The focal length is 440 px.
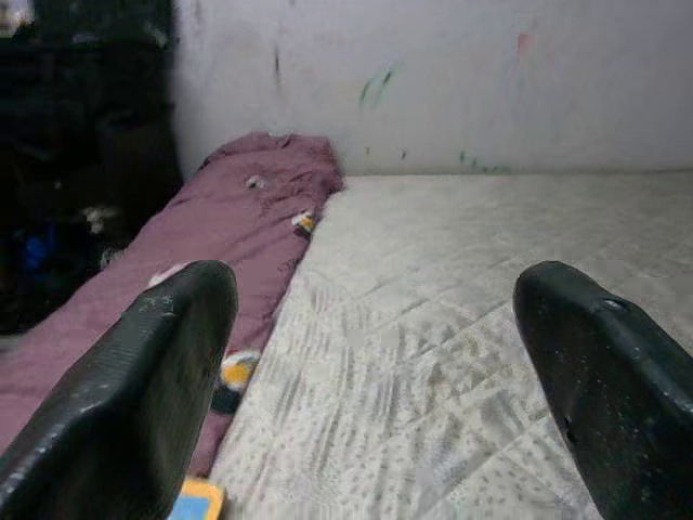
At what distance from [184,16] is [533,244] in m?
1.167

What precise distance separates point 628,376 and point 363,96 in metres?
1.366

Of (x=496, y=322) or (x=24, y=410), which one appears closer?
(x=24, y=410)

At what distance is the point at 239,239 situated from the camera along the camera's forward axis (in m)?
0.990

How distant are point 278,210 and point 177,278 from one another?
1.041m

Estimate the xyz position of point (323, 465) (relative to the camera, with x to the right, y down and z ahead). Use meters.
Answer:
(-0.029, 0.239, 0.508)

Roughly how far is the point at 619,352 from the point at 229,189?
121.3 centimetres

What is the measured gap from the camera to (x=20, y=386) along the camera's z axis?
2.058ft

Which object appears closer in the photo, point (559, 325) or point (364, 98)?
point (559, 325)

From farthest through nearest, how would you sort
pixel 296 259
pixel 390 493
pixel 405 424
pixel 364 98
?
pixel 364 98 → pixel 296 259 → pixel 405 424 → pixel 390 493

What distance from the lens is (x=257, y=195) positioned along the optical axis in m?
1.176

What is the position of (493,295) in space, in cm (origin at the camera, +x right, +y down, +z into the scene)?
(25.9, 6.5, 78.5)

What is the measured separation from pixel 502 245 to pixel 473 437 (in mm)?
515

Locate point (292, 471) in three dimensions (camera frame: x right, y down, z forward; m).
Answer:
(-0.064, 0.245, 0.504)

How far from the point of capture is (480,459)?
50.1cm

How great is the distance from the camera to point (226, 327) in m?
0.098

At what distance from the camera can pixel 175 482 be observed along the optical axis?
73 mm

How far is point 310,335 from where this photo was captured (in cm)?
72.2

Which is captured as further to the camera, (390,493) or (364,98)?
(364,98)

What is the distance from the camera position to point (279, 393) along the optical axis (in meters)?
0.613

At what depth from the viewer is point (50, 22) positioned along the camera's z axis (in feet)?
4.243

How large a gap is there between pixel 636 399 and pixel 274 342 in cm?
67.6

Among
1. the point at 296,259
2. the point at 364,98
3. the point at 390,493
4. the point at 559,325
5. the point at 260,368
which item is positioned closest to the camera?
the point at 559,325
